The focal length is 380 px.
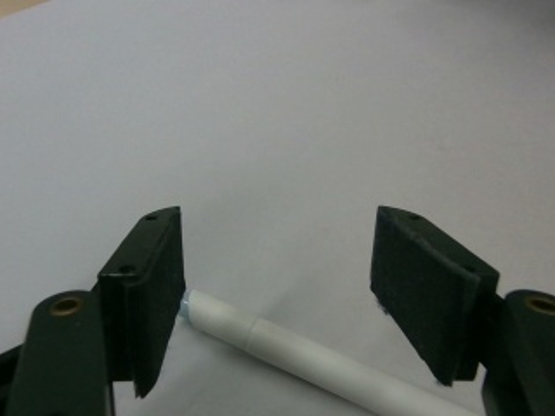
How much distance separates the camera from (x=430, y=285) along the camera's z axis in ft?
0.27

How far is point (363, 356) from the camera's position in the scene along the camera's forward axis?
139 millimetres

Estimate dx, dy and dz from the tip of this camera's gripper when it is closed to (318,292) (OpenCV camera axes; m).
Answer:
(0.016, 0.026, 0.040)

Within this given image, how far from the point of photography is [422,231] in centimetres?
8.8

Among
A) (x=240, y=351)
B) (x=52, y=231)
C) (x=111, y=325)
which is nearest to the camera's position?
(x=111, y=325)

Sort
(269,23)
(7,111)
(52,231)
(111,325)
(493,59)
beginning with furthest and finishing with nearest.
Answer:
1. (269,23)
2. (493,59)
3. (7,111)
4. (52,231)
5. (111,325)

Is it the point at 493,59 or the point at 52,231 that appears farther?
the point at 493,59

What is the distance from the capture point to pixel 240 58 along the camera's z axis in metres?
0.26

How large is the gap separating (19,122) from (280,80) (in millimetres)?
159

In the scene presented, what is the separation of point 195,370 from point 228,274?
0.04 meters

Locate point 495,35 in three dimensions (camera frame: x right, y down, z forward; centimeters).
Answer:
(15.5, -12.4, 28.1)

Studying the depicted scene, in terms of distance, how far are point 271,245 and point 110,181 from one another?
0.09 meters

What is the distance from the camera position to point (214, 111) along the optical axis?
0.724ft

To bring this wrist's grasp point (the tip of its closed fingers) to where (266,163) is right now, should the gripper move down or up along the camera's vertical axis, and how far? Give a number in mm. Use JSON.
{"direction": "up", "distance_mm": 31}

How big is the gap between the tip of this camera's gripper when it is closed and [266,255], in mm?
51

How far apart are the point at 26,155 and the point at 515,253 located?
0.24m

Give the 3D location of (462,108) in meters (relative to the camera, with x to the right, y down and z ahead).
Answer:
(0.108, -0.059, 0.229)

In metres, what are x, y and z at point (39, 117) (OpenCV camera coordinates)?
(-0.142, -0.054, 0.213)

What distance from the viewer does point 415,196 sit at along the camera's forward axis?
0.19 meters

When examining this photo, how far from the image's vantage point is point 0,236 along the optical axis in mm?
162

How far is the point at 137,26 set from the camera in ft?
0.92

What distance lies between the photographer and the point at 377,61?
10.12 inches

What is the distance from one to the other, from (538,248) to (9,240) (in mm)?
235

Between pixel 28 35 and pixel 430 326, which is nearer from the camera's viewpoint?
pixel 430 326

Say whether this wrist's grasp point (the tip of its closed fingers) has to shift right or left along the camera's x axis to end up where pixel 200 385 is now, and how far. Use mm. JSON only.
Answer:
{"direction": "left", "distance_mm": 28}

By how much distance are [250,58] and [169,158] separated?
10.5 centimetres

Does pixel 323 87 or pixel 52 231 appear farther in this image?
pixel 323 87
